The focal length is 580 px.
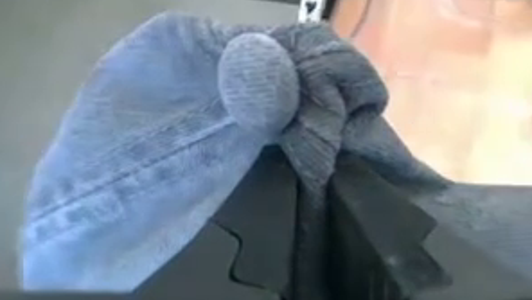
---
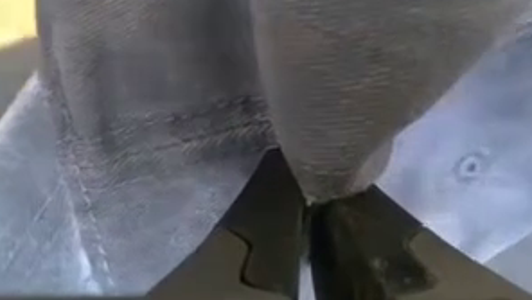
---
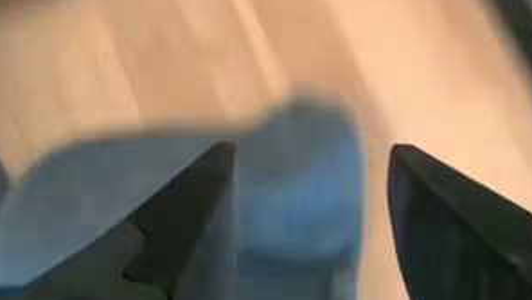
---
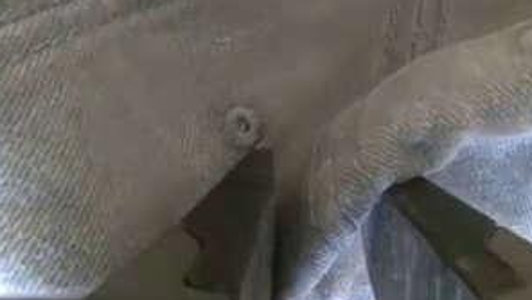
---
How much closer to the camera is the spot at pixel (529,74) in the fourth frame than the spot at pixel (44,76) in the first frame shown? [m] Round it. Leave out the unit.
1.71
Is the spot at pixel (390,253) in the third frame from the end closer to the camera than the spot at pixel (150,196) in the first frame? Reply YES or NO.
YES
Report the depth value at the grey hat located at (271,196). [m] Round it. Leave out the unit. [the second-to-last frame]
0.34
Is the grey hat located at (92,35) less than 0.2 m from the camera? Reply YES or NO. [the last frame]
YES
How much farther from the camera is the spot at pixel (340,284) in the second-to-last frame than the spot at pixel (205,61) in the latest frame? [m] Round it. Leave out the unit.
0.25
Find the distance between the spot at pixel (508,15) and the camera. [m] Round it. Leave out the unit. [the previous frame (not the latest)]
0.39
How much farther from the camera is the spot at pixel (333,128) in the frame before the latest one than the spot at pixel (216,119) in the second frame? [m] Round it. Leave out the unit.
0.26
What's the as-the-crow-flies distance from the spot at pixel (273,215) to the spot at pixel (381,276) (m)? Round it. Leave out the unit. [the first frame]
0.02
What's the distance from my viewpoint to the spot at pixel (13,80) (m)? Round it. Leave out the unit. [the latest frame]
0.09
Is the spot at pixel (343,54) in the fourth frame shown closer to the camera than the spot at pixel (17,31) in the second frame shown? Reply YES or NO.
YES
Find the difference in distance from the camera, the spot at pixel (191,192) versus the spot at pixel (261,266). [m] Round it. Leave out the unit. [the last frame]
0.02
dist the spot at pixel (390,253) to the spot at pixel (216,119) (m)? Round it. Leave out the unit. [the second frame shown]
0.05
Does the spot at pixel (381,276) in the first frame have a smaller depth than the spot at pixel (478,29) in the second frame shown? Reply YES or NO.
YES
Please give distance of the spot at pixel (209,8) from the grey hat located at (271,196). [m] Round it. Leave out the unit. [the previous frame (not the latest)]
0.13
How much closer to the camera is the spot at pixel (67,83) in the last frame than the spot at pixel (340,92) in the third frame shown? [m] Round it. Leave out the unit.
0.29
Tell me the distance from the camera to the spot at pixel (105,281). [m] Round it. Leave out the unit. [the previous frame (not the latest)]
0.06
